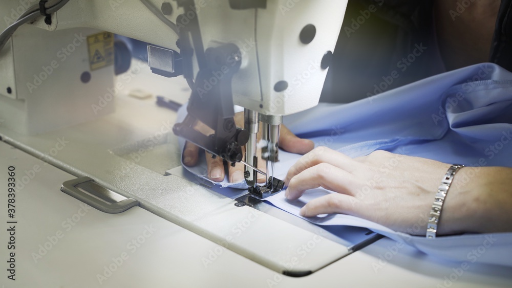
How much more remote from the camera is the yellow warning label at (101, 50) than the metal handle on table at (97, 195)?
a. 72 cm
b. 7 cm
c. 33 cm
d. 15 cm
d
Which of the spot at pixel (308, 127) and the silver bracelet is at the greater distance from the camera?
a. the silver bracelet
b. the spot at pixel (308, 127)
b
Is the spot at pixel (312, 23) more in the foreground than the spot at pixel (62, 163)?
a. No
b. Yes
b
